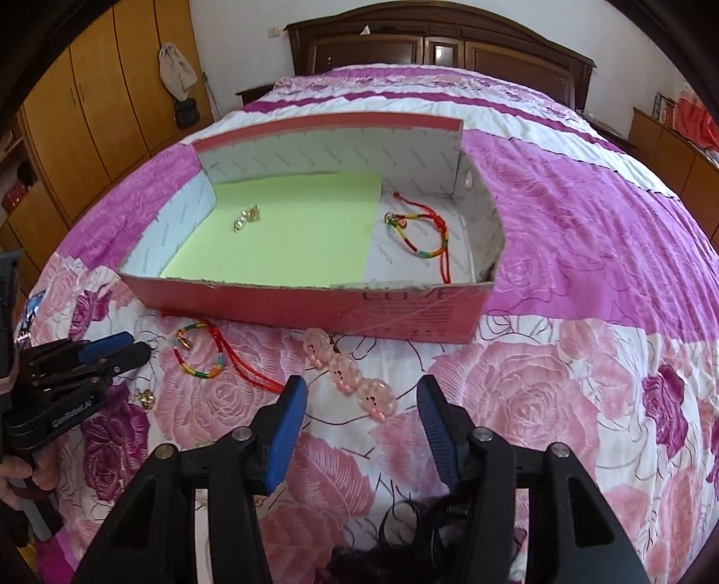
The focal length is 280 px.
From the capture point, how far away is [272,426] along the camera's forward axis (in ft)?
0.26

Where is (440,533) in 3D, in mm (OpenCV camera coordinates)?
(37, 101, 92)

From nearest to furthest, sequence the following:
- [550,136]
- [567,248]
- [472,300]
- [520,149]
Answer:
1. [472,300]
2. [567,248]
3. [520,149]
4. [550,136]

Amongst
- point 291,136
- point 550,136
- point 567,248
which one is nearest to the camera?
point 567,248

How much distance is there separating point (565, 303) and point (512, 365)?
0.07m

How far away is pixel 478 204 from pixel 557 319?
3.94 inches

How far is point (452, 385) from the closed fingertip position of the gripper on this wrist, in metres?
0.05

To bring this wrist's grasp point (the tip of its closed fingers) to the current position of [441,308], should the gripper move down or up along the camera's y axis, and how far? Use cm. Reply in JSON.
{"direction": "up", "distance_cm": 3.8}

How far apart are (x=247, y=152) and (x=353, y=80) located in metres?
1.16

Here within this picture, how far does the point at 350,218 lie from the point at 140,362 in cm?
21.0

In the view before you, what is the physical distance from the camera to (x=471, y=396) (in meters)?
0.13

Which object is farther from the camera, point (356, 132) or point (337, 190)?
point (337, 190)

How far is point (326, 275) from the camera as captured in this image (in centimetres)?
19.3

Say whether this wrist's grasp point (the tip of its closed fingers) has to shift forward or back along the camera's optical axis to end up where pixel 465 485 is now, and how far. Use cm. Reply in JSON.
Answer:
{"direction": "back", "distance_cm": 6.8}

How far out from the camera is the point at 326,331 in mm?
162

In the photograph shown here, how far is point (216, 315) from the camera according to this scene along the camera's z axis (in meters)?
0.17

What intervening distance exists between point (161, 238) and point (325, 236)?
0.16 m

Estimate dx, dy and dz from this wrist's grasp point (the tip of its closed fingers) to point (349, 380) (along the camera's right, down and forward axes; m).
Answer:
(-0.007, 0.000, 0.014)

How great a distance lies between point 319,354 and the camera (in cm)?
15.1

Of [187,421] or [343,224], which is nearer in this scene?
[187,421]

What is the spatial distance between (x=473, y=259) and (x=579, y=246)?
0.12 metres

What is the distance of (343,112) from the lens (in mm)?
185

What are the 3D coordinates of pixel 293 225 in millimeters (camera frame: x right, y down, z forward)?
(-59, -77, 232)

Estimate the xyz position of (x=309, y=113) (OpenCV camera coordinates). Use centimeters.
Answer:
(-11.7, -45.5, 50.6)

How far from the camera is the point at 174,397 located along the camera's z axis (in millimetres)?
145

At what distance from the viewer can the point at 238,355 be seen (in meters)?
0.16

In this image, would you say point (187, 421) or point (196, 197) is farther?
point (196, 197)
